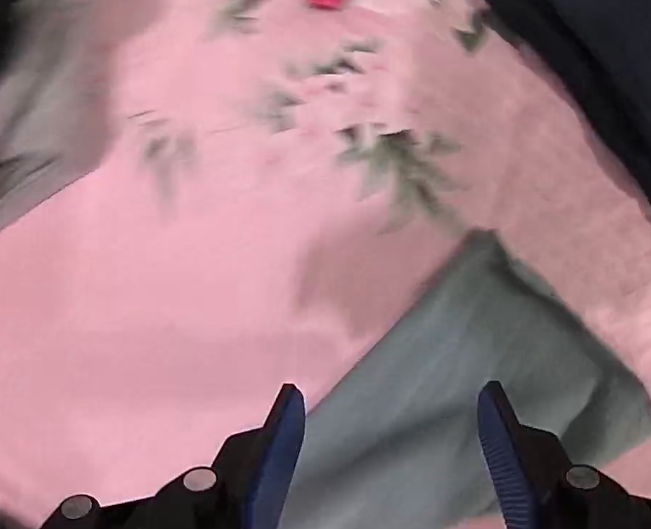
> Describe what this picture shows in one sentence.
A two-fingered gripper is held over a grey-green cloth lying on pink floral fabric, with dark fabric and another grey cloth near the edges.
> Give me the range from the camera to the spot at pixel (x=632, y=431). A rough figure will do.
13 cm
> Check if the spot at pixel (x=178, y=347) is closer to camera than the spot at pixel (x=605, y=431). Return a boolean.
false
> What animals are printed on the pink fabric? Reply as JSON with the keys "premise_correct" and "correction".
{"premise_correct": false, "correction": "The printed pattern shows flowers and leaves, not animals."}
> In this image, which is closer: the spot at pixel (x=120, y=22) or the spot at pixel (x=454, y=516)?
the spot at pixel (x=454, y=516)
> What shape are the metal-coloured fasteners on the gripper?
They are round.
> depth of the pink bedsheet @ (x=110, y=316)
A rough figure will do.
19 cm
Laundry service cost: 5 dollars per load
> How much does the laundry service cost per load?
5 dollars
